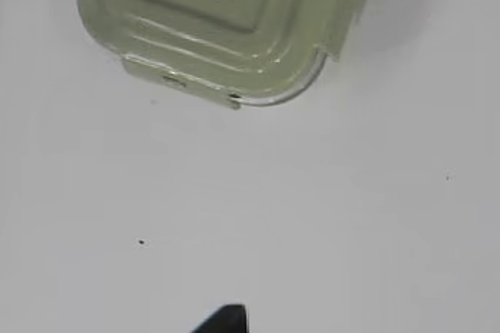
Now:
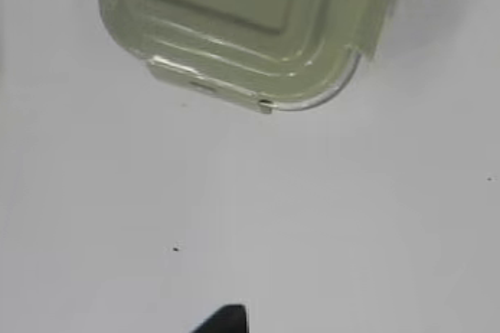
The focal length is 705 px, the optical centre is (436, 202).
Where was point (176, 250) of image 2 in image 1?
[141, 242]
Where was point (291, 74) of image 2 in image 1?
[260, 70]
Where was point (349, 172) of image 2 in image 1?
[314, 170]
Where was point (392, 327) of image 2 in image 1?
[352, 319]
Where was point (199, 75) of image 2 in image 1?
[171, 70]
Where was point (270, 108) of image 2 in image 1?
[238, 103]
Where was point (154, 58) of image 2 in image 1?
[129, 54]
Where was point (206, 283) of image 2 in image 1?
[172, 274]
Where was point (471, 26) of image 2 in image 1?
[433, 36]
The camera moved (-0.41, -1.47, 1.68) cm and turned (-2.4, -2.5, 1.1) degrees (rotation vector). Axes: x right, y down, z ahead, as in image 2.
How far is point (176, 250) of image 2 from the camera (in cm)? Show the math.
Match in image 1: (141, 242)
Lens distortion: small
With the camera's turn undone = (141, 242) rotated by (2.4, 2.5, -1.1) degrees = (177, 217)
Shift in y = 217 - 250 = -33 px
Pixels from centre = 217 - 202 = 15 px
Depth = (focal length * move down - pixels from centre * move ahead) / shift = (705 * (-1.47) - 15 * 1.68) / (-33) = (-1036.35 - 25.2) / (-33) = -1061.55 / (-33) = 32.2 cm
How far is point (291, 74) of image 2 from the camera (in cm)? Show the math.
Match in image 1: (260, 70)
Lens distortion: small
With the camera's turn undone = (260, 70) rotated by (2.4, 2.5, -1.1) degrees = (288, 44)
Shift in y = 44 - 74 = -30 px
Pixels from centre = 44 - 202 = -158 px
Depth = (focal length * move down - pixels from centre * move ahead) / shift = (705 * (-1.47) - (-158) * 1.68) / (-30) = (-1036.35 - (-265.44)) / (-30) = -770.91 / (-30) = 25.7 cm
